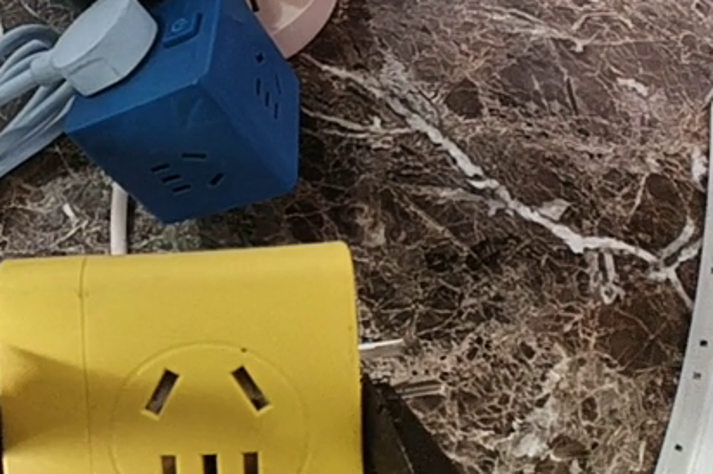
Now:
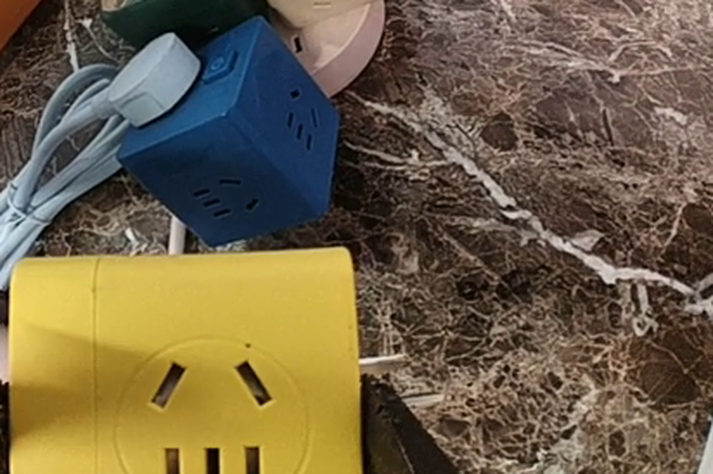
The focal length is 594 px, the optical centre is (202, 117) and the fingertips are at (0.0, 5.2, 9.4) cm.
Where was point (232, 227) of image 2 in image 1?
[191, 203]
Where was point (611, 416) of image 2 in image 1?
[583, 382]
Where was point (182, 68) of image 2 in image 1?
[140, 30]
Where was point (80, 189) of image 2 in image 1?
[12, 162]
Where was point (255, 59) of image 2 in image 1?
[222, 21]
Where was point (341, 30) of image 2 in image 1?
out of view
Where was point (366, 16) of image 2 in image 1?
out of view
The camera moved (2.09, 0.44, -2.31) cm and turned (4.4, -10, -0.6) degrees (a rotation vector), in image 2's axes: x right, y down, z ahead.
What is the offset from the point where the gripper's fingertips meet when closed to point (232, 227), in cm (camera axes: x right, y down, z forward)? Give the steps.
Match in image 1: (191, 203)
Lens distortion: small
Without the rotation = (191, 203) rotated by (-4.4, 10, 0.6) degrees = (295, 252)
Parallax in x = 295 - 232 = 63 px
Pixels from centre = 295 - 202 = 93 px
Depth = (focal length * move right - pixels from centre * move ahead) / parallax = (594 * 2.09 - 93 * (-2.31)) / 63 = (1241.46 - (-214.83)) / 63 = 1456.29 / 63 = 23.1 cm
Right of the camera = (x - centre x) * depth / focal length = (232 - 202) * 23.1 / 594 = 1.2 cm
Down from the camera = (y - centre y) * depth / focal length = (227 - 117) * 23.1 / 594 = 4.3 cm
Offset = (right, down, depth) - fingertips = (1.2, 4.3, 23.1) - (0.0, 5.2, 9.4) = (1.2, -0.9, 13.7) cm
Between the fingers? no
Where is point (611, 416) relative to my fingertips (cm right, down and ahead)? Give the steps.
Match in image 1: (583, 382)
Lens distortion: large, but it has little effect on this depth
Without the rotation = (583, 382) rotated by (-4.4, 10, 0.6) degrees = (768, 489)
Parallax in x = 768 - 611 = 157 px
Pixels from centre = 768 - 202 = 566 px
Depth = (focal length * move right - pixels from centre * move ahead) / parallax = (594 * 2.09 - 566 * (-2.31)) / 157 = (1241.46 - (-1307.46)) / 157 = 2548.92 / 157 = 16.2 cm
Right of the camera: about 15.0 cm
Down from the camera: about 10.9 cm
Offset = (right, down, depth) - fingertips = (15.0, 10.9, 16.2) - (0.0, 5.2, 9.4) = (15.0, 5.7, 6.8) cm
Between the fingers? no
